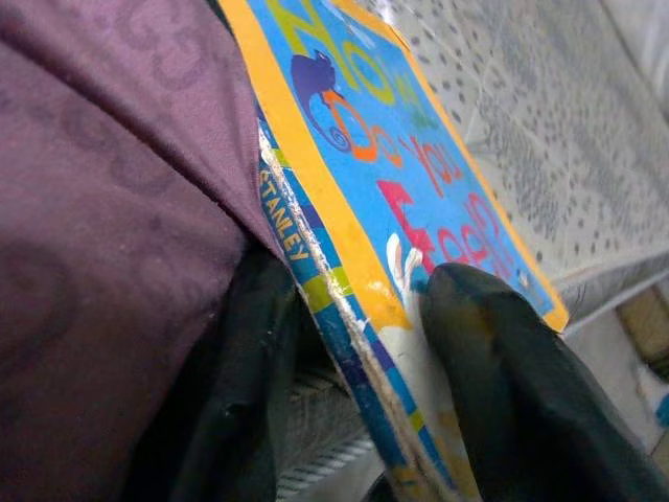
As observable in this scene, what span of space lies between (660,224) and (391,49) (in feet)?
1.038

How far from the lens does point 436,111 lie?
0.194 metres

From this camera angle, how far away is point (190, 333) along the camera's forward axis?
2.58 inches

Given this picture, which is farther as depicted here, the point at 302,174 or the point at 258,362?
the point at 302,174

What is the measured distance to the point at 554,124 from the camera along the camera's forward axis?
29.8 centimetres

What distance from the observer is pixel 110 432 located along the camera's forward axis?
56mm

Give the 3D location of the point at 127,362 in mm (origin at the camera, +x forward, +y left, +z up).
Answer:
(58, 29, -16)

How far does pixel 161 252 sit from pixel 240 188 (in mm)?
24

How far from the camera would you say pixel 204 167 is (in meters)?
0.079

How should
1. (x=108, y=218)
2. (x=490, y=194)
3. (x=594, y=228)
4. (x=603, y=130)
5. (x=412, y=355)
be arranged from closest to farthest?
(x=108, y=218)
(x=412, y=355)
(x=490, y=194)
(x=594, y=228)
(x=603, y=130)

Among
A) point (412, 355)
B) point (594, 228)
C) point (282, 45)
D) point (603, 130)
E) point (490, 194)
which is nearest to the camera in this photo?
point (412, 355)

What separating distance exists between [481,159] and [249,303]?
178mm

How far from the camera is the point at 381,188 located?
0.396 ft

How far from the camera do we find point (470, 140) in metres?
0.216

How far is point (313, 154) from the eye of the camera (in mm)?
104

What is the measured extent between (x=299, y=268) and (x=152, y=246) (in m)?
0.030

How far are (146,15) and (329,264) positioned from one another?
59 millimetres

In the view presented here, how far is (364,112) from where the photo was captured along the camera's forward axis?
138 millimetres

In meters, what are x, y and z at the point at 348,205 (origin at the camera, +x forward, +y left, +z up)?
(0.103, -0.003, 0.011)

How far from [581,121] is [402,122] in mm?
262

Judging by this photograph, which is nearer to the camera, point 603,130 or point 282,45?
point 282,45

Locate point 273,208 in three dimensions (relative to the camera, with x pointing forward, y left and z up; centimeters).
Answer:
(8.9, 1.3, 0.9)

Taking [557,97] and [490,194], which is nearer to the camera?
[490,194]
